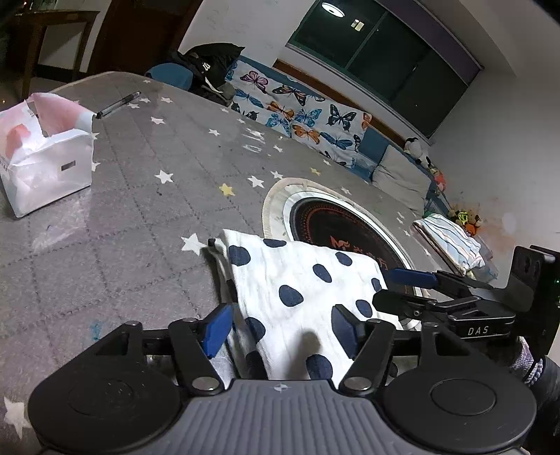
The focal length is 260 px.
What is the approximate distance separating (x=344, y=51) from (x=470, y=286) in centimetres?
283.4

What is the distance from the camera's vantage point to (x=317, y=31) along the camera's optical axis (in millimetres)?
1953

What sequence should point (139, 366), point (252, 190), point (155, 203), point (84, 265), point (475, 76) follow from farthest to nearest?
point (475, 76)
point (252, 190)
point (155, 203)
point (84, 265)
point (139, 366)

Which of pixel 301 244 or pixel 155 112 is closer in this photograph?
pixel 301 244

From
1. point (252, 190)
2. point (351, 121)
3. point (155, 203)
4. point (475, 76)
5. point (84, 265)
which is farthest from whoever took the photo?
point (475, 76)

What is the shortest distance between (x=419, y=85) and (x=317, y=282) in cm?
321.7

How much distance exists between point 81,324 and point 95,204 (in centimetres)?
11.2

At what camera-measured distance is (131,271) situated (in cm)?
16.7

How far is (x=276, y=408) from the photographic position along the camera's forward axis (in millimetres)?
48

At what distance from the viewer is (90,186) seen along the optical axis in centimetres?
19.1

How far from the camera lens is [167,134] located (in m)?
0.320

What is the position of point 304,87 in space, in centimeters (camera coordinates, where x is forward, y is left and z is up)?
(170.1, -16.7, 119.3)

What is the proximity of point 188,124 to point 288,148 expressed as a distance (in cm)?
22.1

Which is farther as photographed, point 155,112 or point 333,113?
point 333,113

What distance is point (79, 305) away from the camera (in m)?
0.127

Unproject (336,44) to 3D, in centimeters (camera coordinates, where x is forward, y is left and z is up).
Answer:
(205.3, -56.6, 207.6)

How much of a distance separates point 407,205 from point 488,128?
140.4 cm

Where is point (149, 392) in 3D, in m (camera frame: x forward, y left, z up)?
(0.051, 0.033, -0.036)

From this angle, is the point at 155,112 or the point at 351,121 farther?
the point at 351,121

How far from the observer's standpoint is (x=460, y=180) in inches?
84.56

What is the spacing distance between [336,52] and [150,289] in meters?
2.897

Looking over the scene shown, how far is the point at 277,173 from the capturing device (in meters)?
0.401

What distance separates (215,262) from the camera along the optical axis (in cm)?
21.6
